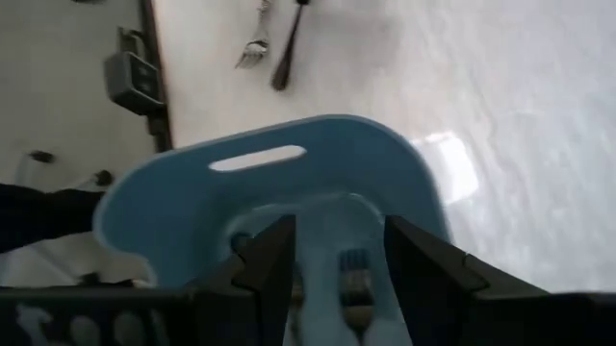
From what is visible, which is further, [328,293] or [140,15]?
[140,15]

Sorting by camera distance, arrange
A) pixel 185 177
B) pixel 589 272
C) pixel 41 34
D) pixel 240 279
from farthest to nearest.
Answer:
pixel 41 34, pixel 589 272, pixel 185 177, pixel 240 279

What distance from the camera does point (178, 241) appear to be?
23.0 cm

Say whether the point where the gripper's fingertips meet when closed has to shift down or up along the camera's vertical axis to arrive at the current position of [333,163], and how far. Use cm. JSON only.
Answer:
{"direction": "up", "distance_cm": 2.7}

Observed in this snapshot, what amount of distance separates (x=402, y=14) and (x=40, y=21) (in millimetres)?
2105

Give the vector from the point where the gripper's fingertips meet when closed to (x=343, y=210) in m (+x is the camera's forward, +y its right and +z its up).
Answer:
(0.153, 0.018, -0.010)

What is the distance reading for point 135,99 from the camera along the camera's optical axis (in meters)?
0.291

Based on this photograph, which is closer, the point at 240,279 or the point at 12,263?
the point at 240,279

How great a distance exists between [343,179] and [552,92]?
0.618 ft

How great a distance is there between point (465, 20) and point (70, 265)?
157.8 centimetres

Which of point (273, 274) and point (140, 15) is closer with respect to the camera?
point (273, 274)

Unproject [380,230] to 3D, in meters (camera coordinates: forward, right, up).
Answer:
(0.254, 0.058, -0.044)

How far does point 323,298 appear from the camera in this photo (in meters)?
0.254

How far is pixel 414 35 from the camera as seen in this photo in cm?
28.5

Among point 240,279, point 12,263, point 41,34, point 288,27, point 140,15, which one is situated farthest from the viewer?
point 41,34

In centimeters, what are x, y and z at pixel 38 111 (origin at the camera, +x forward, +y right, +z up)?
(150.1, -132.7, 32.0)

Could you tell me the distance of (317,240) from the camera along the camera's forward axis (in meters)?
0.264

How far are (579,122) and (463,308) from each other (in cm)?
27.1

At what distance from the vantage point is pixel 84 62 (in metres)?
1.494

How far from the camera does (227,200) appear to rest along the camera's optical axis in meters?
0.252

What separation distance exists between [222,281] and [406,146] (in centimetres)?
11.1

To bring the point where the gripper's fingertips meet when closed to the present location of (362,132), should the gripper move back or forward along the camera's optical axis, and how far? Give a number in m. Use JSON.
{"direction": "forward", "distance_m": 0.055}

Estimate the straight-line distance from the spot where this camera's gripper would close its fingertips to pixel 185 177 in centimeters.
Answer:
12.6

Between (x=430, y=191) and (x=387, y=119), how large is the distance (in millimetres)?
147

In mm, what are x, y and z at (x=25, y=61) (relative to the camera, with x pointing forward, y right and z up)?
(1579, -1463, 589)

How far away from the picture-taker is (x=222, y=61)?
32.4cm

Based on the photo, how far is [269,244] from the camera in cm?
7.9
